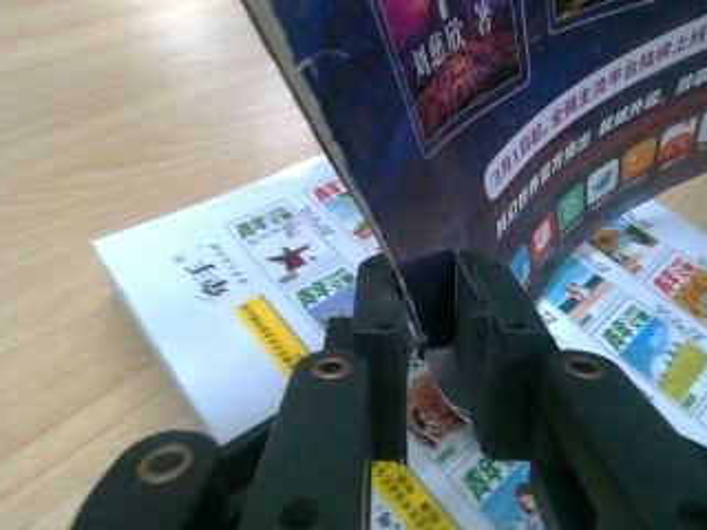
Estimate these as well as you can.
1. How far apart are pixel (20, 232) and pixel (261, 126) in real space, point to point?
11.1 centimeters
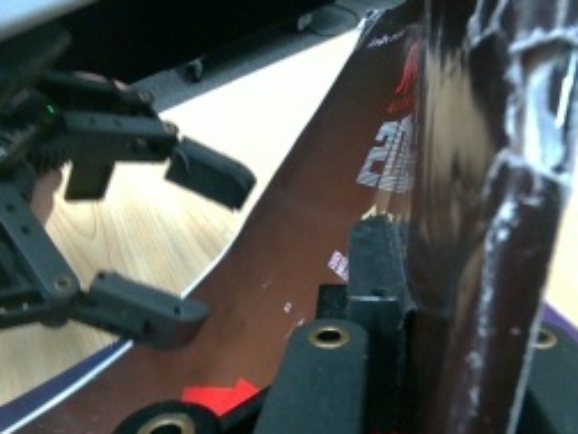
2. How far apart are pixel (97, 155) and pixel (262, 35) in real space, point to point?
151.6 centimeters
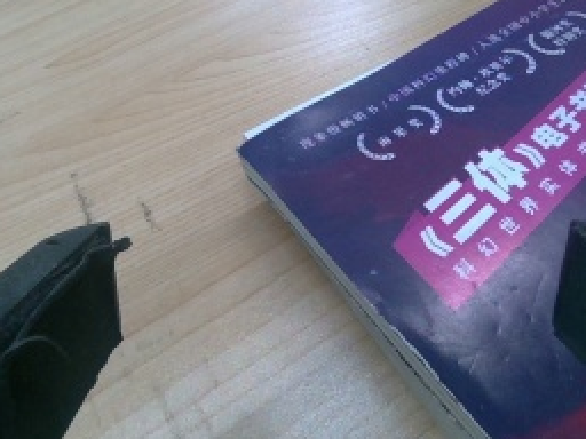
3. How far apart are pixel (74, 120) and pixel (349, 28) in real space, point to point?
13.4 centimeters
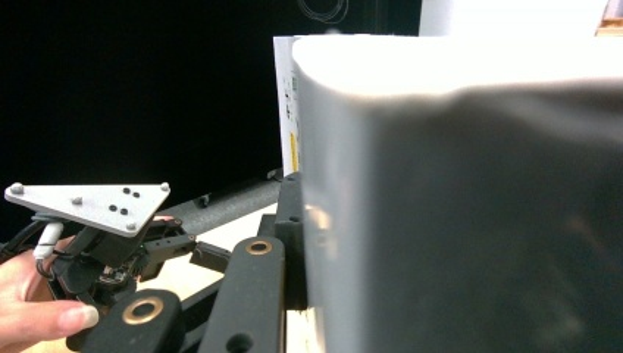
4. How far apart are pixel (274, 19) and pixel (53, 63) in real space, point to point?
78.2 centimeters
